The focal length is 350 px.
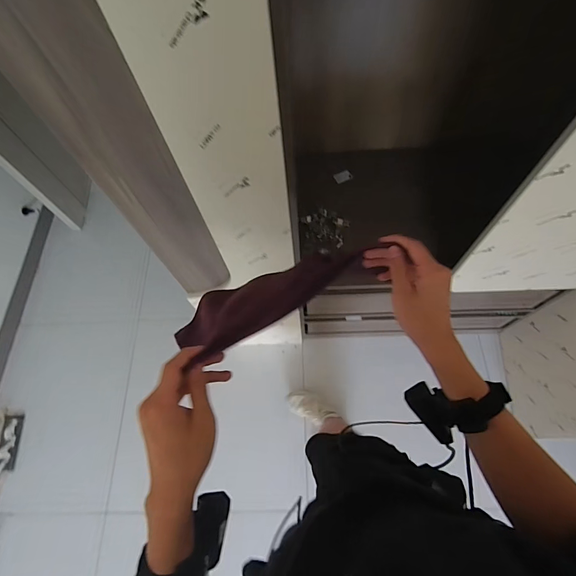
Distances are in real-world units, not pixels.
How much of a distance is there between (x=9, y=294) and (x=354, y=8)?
1796 mm

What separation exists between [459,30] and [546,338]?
1.011 meters

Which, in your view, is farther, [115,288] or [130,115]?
[115,288]

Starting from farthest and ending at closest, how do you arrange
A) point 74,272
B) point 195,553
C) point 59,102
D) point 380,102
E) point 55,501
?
point 74,272 > point 55,501 > point 380,102 > point 59,102 > point 195,553

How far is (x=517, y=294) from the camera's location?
1103 mm

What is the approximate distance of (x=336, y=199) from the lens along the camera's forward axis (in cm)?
126.8

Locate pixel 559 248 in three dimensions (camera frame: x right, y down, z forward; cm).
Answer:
(65.6, -9.5, 83.6)

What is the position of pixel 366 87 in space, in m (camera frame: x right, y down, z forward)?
(0.236, -0.607, 1.044)

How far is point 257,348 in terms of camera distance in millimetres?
1536

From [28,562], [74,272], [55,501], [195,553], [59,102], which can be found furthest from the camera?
[74,272]

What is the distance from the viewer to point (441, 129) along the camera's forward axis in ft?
3.140

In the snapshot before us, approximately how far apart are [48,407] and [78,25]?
71.64 inches

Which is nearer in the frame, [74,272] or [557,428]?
[557,428]

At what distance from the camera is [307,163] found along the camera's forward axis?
1.244m

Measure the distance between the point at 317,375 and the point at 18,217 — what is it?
1601 mm

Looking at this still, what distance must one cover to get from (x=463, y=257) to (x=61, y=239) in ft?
6.246

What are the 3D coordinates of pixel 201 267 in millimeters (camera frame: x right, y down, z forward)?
(-239, -58, 960)

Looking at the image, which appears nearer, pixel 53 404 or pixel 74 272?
pixel 53 404

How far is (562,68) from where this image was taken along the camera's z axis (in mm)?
652

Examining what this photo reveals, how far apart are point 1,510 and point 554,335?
7.054 ft

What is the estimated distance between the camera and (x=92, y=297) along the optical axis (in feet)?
6.403

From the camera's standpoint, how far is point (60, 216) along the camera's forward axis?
1806mm

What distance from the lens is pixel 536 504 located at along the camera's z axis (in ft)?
1.115
